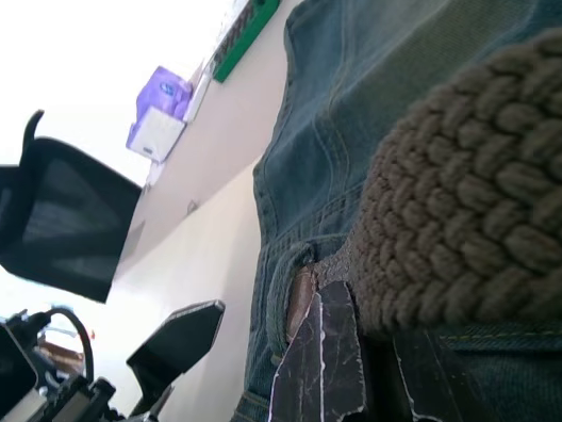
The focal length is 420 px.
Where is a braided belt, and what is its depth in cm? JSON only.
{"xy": [499, 207], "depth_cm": 6.0}
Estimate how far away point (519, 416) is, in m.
0.106
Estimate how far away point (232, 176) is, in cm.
37.9
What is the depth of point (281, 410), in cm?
6.0
